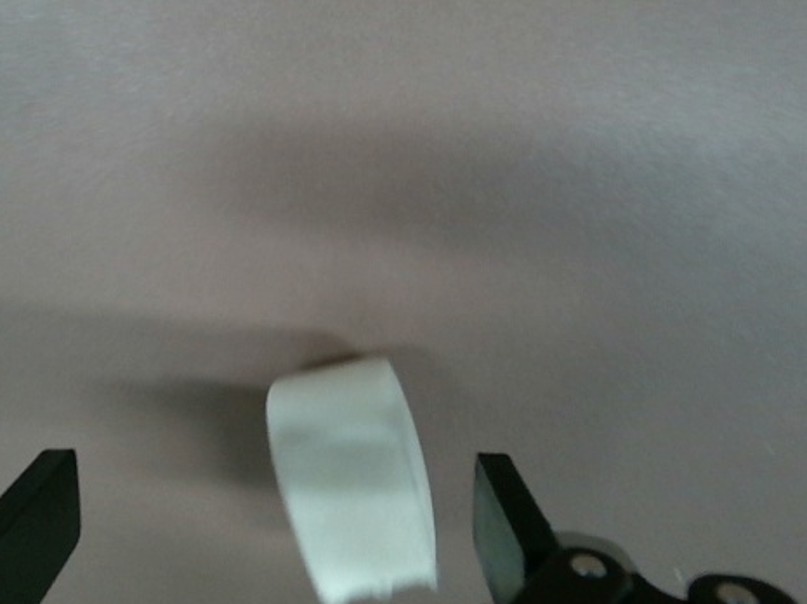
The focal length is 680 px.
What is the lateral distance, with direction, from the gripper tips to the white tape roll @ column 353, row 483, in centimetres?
1.9 cm to the right
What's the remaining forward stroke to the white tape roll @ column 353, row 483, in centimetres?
about 0.7 cm
